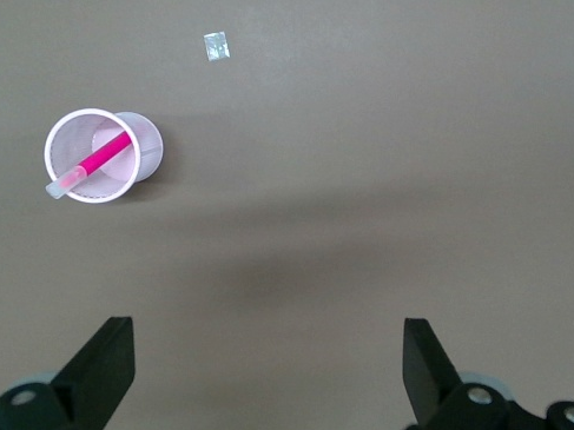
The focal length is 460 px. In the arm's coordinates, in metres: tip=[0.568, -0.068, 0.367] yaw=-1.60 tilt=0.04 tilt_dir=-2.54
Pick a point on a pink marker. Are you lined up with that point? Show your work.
Pink marker: at (96, 161)
Spot straight below the gripper: (282, 169)
Gap right in the image ≈ -0.184 m
Gap up in the image ≈ 0.024 m
Image right, in the arm's axes = (cos(yaw), sin(yaw)) = (cos(-1.60), sin(-1.60)) = (-0.029, -1.000)
Image up, in the arm's axes = (-sin(yaw), cos(yaw)) = (1.000, -0.029)
Move = gap right × image right + gap up × image up = -0.184 × (-0.029, -1.000) + 0.024 × (1.000, -0.029) = (0.029, 0.183) m
Target = tip + move = (0.568, -0.068) + (0.029, 0.183) = (0.597, 0.115) m
Distance to move = √(0.029² + 0.183²) = 0.185 m
Lined up (within 0.02 m)? 0.185 ≥ 0.02, so no
